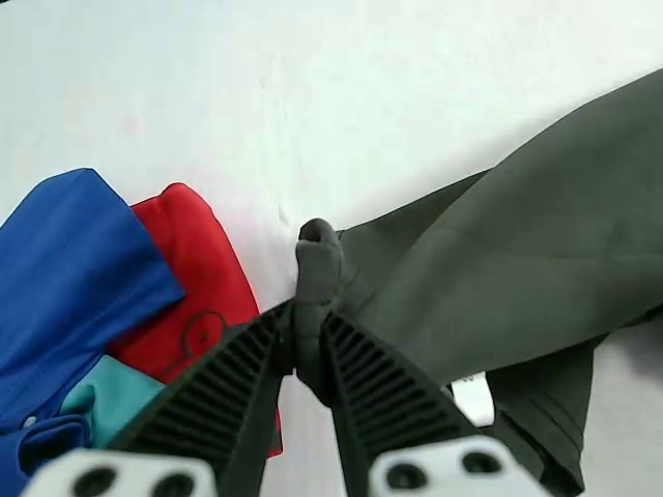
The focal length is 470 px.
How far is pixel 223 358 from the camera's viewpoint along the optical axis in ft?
0.340

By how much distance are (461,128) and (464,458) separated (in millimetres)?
197

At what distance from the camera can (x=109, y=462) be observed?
0.240 feet

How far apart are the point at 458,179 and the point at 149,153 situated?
0.184m

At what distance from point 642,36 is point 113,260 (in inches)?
10.86

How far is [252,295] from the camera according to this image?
241 millimetres

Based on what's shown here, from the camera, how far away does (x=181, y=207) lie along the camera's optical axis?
0.259 m

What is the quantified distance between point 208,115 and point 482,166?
0.527 ft

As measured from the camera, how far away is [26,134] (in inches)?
12.74

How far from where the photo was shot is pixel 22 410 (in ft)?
0.680

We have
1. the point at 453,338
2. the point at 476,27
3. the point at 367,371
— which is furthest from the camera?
the point at 476,27

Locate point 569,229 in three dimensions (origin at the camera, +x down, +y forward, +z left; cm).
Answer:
(-0.5, 19.0, -10.0)

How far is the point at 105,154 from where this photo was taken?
30.0 centimetres

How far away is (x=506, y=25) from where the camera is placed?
0.244 meters

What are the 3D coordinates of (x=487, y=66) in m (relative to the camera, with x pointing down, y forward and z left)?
(-0.090, 0.244, -0.086)

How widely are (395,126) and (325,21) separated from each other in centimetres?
7.9

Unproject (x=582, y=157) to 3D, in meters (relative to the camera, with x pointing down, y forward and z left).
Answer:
(-0.035, 0.194, -0.107)

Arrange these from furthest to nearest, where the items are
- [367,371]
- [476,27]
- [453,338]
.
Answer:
[476,27] → [453,338] → [367,371]

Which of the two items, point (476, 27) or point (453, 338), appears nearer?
point (453, 338)

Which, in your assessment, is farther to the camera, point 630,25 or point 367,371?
point 630,25

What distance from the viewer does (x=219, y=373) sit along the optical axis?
99 millimetres

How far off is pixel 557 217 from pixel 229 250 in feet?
0.506

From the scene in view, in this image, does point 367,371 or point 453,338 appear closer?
point 367,371
